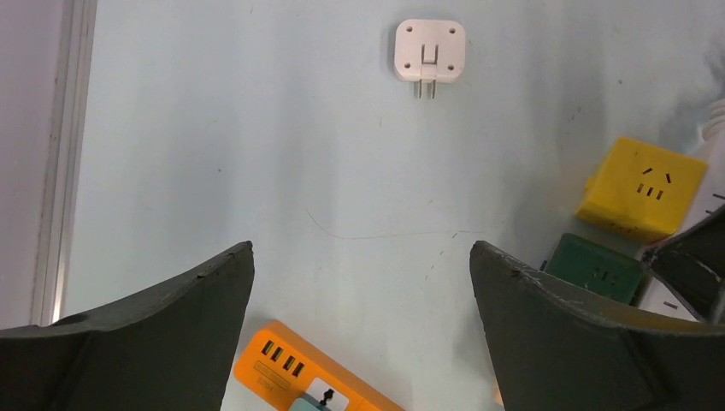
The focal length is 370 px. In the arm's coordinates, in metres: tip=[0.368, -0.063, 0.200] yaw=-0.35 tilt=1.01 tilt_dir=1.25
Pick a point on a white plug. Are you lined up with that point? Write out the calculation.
White plug: pixel (429, 38)
Going straight down, the gripper lands at: (374, 256)
Offset right in the image ≈ 0.055 m
Offset up in the image ≈ 0.199 m
Image right, in the arm's axes = (cos(yaw), sin(yaw)) = (cos(-0.35), sin(-0.35)) = (0.939, -0.343)
Image up, in the arm's axes = (-sin(yaw), cos(yaw)) = (0.343, 0.939)
Move = offset right × image right + offset up × image up = 0.055 × (0.939, -0.343) + 0.199 × (0.343, 0.939) = (0.120, 0.168) m
Target = tip + move = (0.368, -0.063) + (0.120, 0.168) = (0.488, 0.105) m
Distance to move = √(0.120² + 0.168²) = 0.206 m
Lined up (within 0.02 m)? 0.206 ≥ 0.02, so no
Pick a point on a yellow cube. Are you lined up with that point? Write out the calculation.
Yellow cube: pixel (640, 190)
Going straight down, the gripper lands at: (374, 256)
Offset right in the image ≈ 0.201 m
Offset up in the image ≈ 0.046 m
Image right, in the arm's axes = (cos(yaw), sin(yaw)) = (cos(-0.35), sin(-0.35)) = (0.939, -0.343)
Image up, in the arm's axes = (-sin(yaw), cos(yaw)) = (0.343, 0.939)
Move = offset right × image right + offset up × image up = 0.201 × (0.939, -0.343) + 0.046 × (0.343, 0.939) = (0.205, -0.026) m
Target = tip + move = (0.368, -0.063) + (0.205, -0.026) = (0.573, -0.089) m
Distance to move = √(0.205² + (-0.026)²) = 0.207 m
Lined up (within 0.02 m)? 0.207 ≥ 0.02, so no
